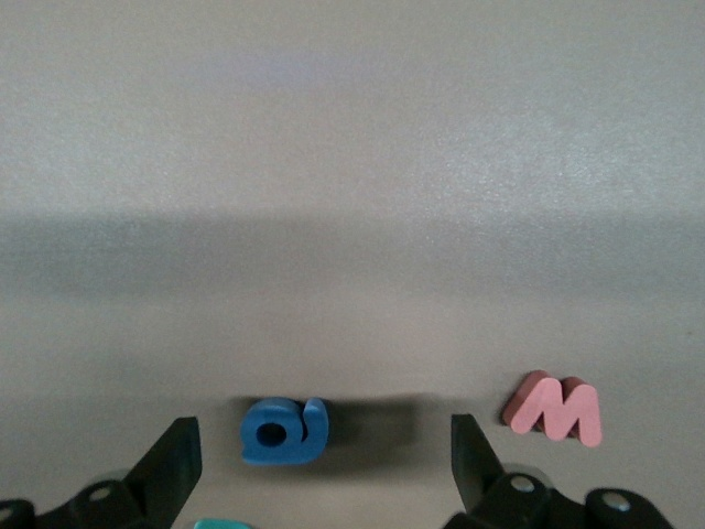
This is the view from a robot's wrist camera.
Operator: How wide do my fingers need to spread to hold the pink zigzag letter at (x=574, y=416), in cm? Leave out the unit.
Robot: 2.2
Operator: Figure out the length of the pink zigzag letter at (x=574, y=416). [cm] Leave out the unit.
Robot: 3.2
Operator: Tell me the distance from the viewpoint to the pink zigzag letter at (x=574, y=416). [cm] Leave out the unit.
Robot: 15.9
